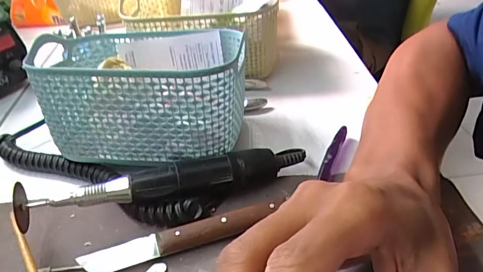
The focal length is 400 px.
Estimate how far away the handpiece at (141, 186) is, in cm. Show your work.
Opposite edges: (12, 203), (304, 161)
Actual span ≈ 21.2 cm
Span in the image = √((304 - 12)² + (203 - 161)²) = 295 px
Distance = focal length · actual span / span in the image = 400 · 21.2 / 295 = 28.7 cm
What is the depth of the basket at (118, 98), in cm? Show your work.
Opposite edges: (22, 67), (245, 60)
Actual span ≈ 19.1 cm
Span in the image = √((245 - 22)² + (67 - 60)²) = 223 px
Distance = focal length · actual span / span in the image = 400 · 19.1 / 223 = 34.3 cm
